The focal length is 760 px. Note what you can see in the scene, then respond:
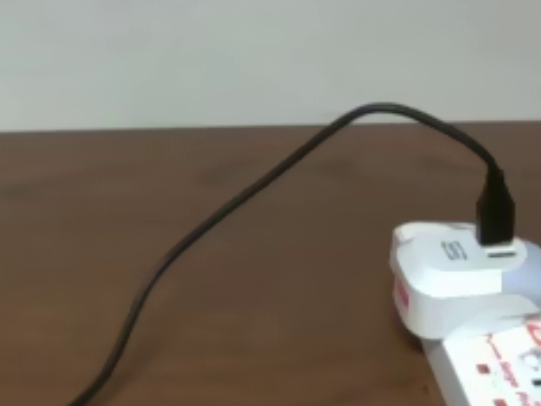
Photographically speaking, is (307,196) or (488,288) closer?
(488,288)

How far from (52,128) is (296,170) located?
0.21 meters

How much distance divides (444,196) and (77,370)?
0.28 m

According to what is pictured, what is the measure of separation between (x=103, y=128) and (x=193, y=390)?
0.32 metres

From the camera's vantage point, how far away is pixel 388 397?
1.129 feet

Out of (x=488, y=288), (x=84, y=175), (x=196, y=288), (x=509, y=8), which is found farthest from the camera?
(x=509, y=8)

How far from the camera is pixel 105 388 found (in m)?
0.35

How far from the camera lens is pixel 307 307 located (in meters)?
0.41

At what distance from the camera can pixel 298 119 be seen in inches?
24.57

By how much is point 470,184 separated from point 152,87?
257 mm

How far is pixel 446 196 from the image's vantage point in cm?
51.9

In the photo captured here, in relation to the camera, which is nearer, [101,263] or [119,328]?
[119,328]

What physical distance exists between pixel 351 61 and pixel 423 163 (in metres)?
0.10

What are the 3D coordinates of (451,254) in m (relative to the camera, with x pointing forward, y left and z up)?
(0.342, -0.083, -0.023)

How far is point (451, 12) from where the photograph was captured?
0.59 m

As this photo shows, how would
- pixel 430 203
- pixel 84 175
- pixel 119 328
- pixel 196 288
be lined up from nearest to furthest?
pixel 119 328 → pixel 196 288 → pixel 430 203 → pixel 84 175

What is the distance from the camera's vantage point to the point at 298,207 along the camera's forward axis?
1.646ft

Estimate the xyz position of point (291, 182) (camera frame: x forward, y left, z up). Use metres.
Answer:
(0.536, -0.015, 0.014)

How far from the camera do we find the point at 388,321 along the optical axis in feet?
1.29

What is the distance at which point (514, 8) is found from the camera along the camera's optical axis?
592mm

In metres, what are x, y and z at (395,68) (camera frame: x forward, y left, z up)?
(0.609, -0.100, 0.107)

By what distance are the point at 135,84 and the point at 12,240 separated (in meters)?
0.19

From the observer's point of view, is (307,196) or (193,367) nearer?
(193,367)
